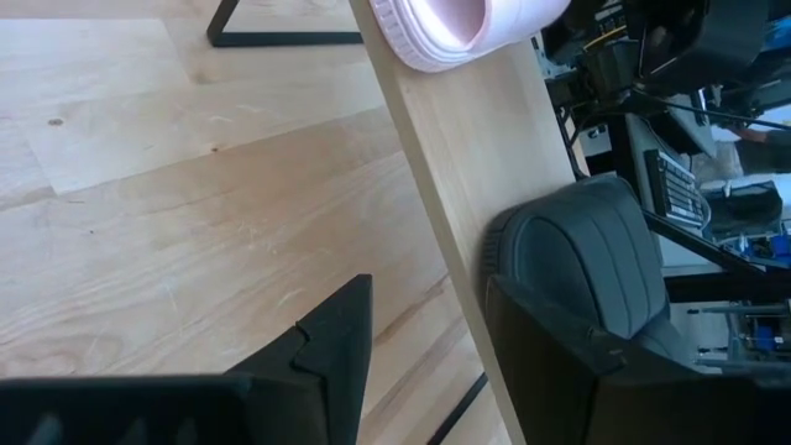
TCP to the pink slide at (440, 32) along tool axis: 11.7 centimetres.
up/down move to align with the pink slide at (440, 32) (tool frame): 7.7 centimetres up.
